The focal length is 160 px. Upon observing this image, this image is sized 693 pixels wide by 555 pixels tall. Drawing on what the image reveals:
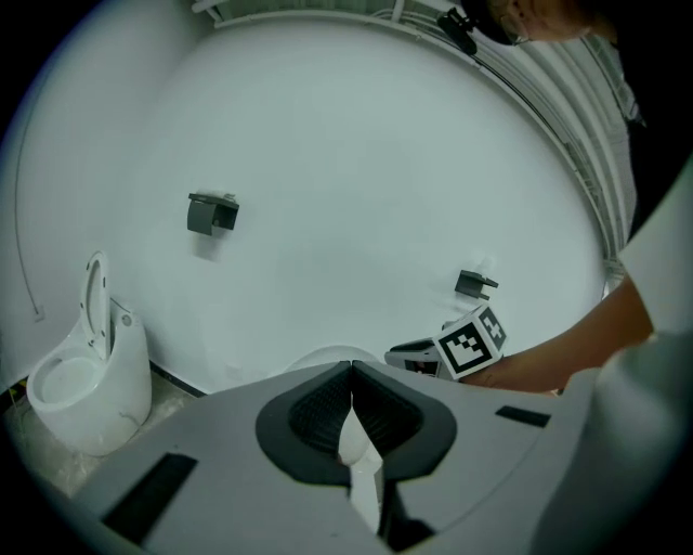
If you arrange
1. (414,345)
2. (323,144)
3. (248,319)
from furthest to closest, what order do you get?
1. (248,319)
2. (323,144)
3. (414,345)

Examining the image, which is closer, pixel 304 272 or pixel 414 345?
pixel 414 345

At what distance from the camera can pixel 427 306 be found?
26.09 inches

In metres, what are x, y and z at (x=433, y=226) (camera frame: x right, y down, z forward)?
(0.339, -0.215, 0.604)

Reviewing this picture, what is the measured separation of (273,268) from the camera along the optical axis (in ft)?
1.902

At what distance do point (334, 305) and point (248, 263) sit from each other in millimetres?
367

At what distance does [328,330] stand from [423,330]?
1.377 ft

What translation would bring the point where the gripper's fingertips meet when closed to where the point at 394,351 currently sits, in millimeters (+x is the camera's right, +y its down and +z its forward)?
(76, 83, 177)

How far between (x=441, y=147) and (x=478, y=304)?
2.453ft

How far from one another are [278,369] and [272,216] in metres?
0.646

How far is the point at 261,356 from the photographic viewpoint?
63.3 cm

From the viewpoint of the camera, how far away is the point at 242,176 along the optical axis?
50.3 cm

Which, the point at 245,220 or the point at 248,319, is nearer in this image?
the point at 245,220

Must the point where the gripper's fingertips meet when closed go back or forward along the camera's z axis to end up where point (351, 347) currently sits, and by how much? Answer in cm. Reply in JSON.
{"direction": "forward", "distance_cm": 24.6}

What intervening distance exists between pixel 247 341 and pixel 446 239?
0.955 meters

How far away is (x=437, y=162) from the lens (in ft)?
1.819

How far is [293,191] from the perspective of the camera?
537mm

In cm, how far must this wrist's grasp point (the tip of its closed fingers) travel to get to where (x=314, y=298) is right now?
52.4

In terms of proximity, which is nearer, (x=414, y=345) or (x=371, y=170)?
(x=414, y=345)

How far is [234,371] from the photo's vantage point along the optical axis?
0.635m

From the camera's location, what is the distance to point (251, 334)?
0.614 meters

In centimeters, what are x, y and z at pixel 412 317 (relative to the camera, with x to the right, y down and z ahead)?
(26.6, 16.2, 66.5)

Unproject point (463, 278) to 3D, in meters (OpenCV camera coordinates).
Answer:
(0.510, -0.005, 0.647)

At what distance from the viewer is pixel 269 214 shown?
0.543 m

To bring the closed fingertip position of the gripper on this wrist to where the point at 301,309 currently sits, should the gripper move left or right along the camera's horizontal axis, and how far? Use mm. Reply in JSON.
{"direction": "left", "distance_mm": 194}

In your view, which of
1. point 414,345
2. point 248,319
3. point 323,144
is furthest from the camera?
point 248,319

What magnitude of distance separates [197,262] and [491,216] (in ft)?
4.396
